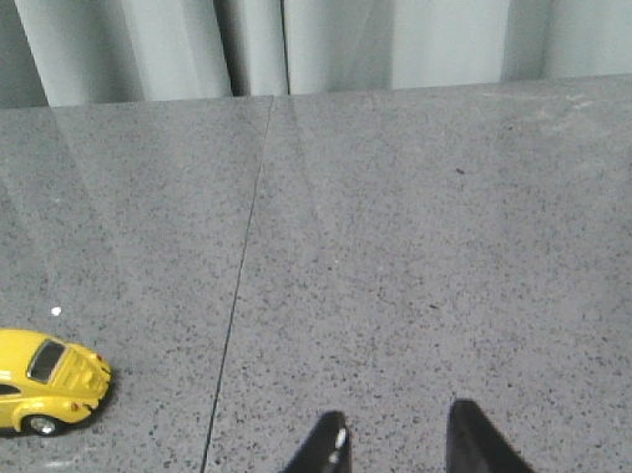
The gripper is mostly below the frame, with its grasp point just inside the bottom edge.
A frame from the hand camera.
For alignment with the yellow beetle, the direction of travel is left.
